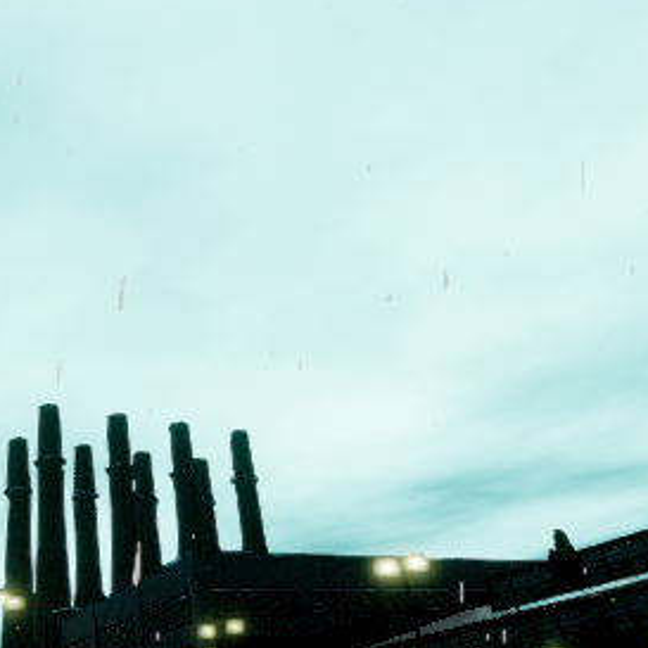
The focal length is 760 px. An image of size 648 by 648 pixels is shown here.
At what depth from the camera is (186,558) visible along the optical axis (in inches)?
1934

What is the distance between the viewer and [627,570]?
40.6 m

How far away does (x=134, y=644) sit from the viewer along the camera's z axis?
2057 inches

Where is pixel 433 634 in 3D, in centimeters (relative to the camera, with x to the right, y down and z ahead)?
(608, 1857, 4458)

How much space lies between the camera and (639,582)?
36712 millimetres

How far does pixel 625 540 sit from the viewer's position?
134 ft

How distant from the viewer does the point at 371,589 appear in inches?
2239

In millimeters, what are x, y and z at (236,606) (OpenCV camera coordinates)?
(-6030, 19071, 48688)

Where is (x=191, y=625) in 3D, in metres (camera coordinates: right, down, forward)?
(-8.80, 19.90, 47.21)

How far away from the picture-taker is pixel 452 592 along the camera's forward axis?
62.0m

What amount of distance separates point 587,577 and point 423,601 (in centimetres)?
2080

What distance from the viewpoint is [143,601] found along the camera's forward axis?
5234cm

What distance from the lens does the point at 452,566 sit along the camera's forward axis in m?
63.6

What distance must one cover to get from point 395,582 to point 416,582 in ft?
7.76
